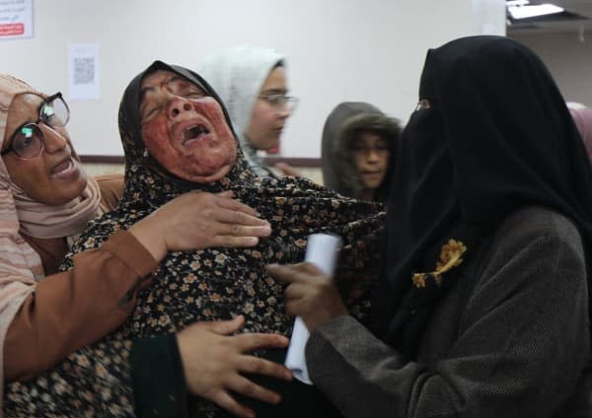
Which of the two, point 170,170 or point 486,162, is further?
point 170,170

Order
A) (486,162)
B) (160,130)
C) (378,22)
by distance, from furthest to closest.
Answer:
(378,22) > (160,130) > (486,162)

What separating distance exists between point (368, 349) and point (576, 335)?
32cm

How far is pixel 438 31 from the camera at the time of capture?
4850mm

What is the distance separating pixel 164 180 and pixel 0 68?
503cm

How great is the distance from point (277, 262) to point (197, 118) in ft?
1.03

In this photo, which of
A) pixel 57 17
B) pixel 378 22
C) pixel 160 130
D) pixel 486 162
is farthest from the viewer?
pixel 57 17

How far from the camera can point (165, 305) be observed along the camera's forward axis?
1.51 meters

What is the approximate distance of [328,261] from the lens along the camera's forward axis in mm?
1533

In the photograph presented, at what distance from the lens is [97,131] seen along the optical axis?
5860 millimetres

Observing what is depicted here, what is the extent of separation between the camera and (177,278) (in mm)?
1512

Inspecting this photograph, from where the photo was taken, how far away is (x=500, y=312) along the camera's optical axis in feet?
4.23

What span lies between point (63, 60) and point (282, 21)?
5.44 feet

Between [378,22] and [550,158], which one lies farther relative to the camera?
[378,22]

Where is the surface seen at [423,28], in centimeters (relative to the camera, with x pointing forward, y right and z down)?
(488, 70, -100)

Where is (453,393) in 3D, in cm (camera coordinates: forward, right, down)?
(130, 23, 27)

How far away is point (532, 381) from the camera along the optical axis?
1265 mm

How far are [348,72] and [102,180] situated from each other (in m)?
3.13

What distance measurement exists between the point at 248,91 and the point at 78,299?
131cm

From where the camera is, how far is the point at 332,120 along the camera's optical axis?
3021 millimetres

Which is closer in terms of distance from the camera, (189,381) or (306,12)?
(189,381)

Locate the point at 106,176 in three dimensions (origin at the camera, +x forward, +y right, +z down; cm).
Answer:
(220, -48, -8)

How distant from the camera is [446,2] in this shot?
481cm
